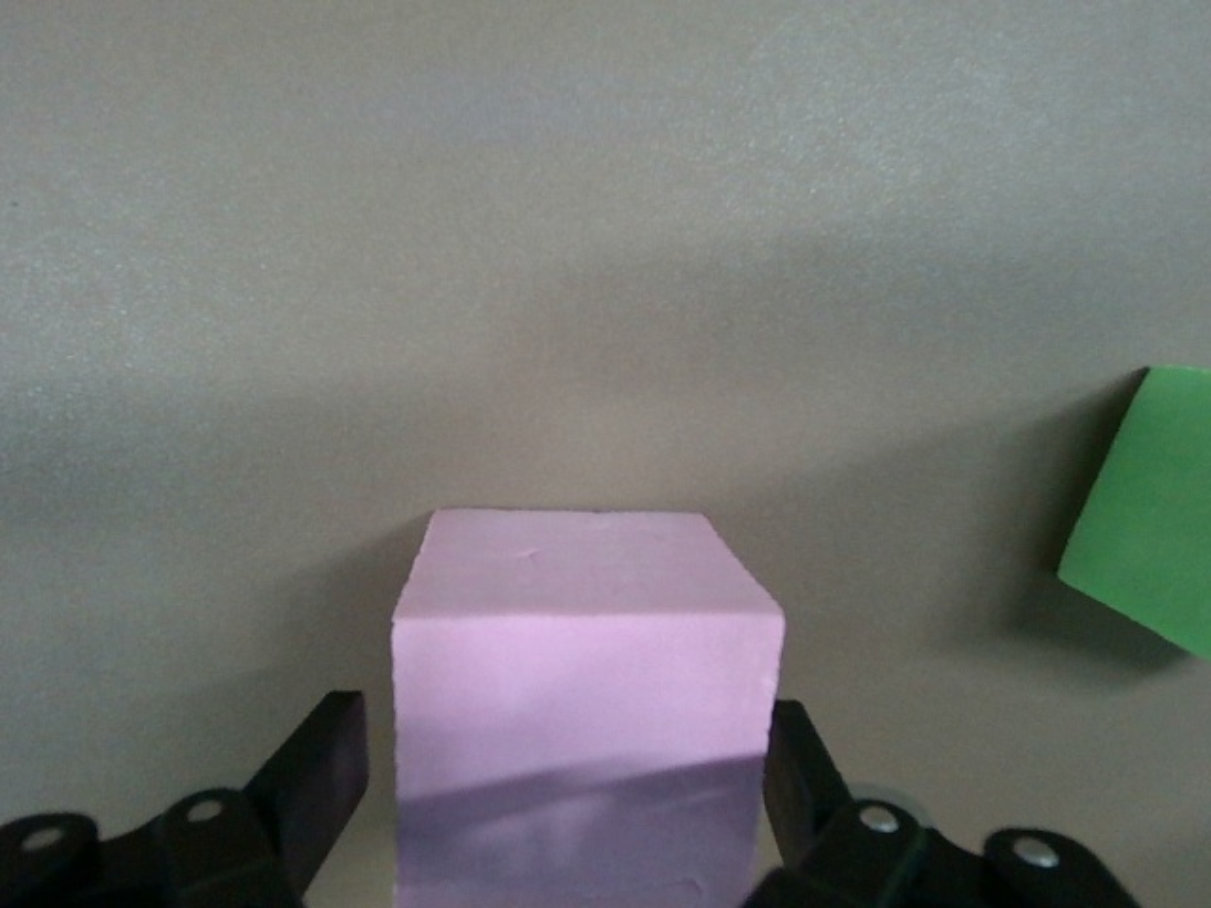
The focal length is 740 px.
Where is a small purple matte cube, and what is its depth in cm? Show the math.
Location: (587, 657)
Edges: (396, 709), (771, 709)
Span in pixels = 771 − 396 = 375 px
Actual span ≈ 6.0 cm
Depth = focal length × actual span ÷ span in pixels = 740 × 6.0 ÷ 375 = 11.8 cm
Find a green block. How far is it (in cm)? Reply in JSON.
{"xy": [1138, 553], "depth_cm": 17.3}
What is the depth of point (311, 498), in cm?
16.3
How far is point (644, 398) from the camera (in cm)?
16.8
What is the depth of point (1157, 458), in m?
0.175
